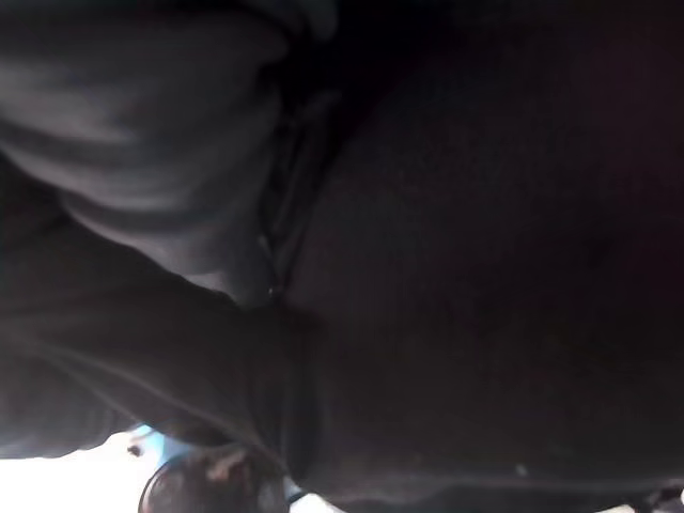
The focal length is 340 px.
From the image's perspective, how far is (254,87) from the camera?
7.1 cm

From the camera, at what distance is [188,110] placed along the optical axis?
0.068 m

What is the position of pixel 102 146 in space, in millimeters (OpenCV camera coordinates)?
(-45, -26, 69)

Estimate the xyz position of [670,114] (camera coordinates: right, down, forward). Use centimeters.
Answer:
(8.5, -3.9, 8.2)

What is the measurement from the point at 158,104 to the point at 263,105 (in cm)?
2.1

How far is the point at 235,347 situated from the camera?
0.344 ft

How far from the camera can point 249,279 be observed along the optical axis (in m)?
0.081

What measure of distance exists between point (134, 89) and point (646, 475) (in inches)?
5.95

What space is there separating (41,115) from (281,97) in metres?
0.049

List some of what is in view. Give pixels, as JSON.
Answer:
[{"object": "black garment", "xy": [481, 268]}]

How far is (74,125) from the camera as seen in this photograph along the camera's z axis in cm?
6.6

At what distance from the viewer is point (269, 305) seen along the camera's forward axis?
0.303 feet

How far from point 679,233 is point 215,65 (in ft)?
0.373

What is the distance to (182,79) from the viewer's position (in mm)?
63

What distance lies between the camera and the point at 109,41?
5.5cm
